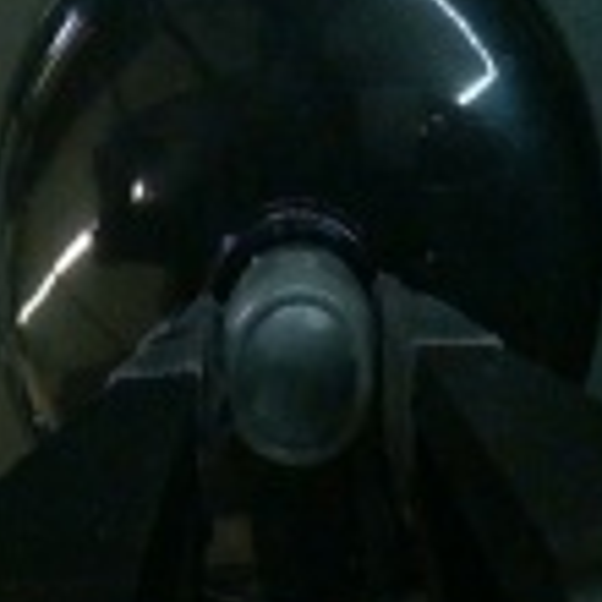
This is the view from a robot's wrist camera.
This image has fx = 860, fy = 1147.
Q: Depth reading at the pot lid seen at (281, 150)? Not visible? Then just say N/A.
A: 15.0 cm.
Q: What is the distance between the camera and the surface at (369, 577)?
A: 17.6 cm.
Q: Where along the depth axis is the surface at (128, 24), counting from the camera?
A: 14.6 cm.
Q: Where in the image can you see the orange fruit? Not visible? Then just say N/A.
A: N/A
